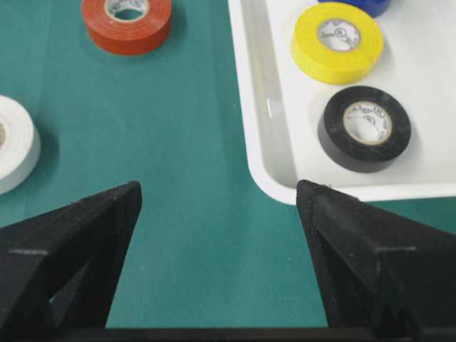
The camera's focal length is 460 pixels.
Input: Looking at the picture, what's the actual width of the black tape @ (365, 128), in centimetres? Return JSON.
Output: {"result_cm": 6}
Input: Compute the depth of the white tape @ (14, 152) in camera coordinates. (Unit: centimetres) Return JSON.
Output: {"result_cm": 31}
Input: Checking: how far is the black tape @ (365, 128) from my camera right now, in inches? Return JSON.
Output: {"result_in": 14}
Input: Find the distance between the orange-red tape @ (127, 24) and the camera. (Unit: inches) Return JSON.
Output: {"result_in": 15}
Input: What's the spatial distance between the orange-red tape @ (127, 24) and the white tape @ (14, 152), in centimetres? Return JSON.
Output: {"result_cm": 14}
